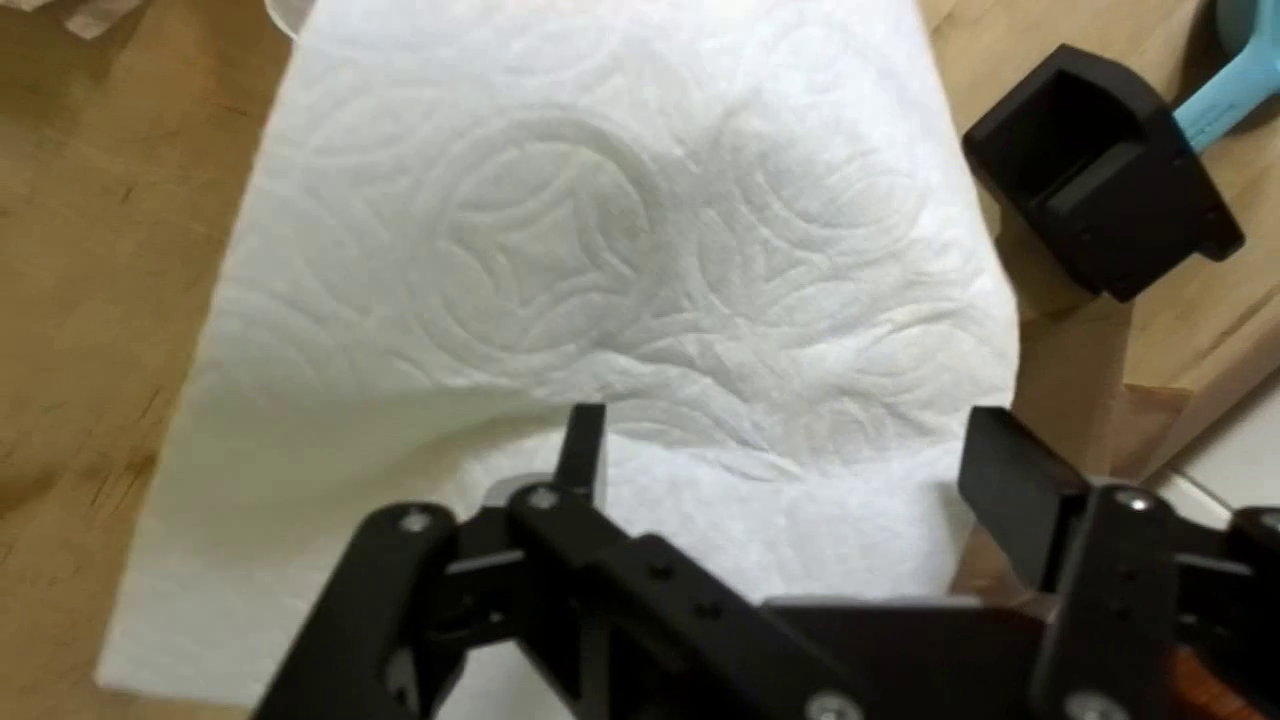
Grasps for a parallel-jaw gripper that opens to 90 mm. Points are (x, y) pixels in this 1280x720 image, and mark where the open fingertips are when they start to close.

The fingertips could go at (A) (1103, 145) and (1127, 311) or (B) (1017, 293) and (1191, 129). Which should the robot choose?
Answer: B

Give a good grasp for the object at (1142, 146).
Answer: [[986, 241], [1183, 115]]

